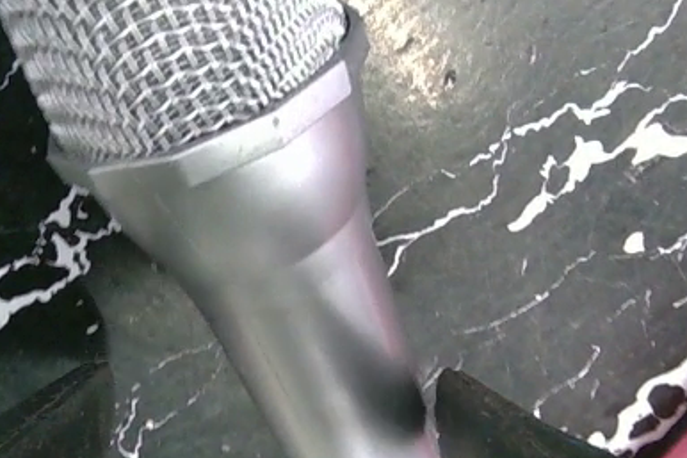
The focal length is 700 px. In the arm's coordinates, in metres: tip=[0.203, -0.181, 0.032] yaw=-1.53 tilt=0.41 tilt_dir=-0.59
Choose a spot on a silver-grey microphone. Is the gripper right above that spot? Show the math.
Silver-grey microphone: pixel (184, 38)
Spot straight below the gripper: (271, 386)
Gap right in the image ≈ -0.018 m
Gap up in the image ≈ 0.077 m
Image right, in the arm's axes = (cos(yaw), sin(yaw)) = (cos(-1.53), sin(-1.53)) = (0.041, -0.999)
Image up, in the arm's axes = (-sin(yaw), cos(yaw)) = (0.999, 0.041)
Move = gap right × image right + gap up × image up = -0.018 × (0.041, -0.999) + 0.077 × (0.999, 0.041) = (0.076, 0.021) m
New position = tip + move = (0.203, -0.181) + (0.076, 0.021) = (0.279, -0.160) m
Length of the move = √(0.076² + 0.021²) = 0.079 m
Lined up (within 0.02 m)? 0.079 ≥ 0.02, so no
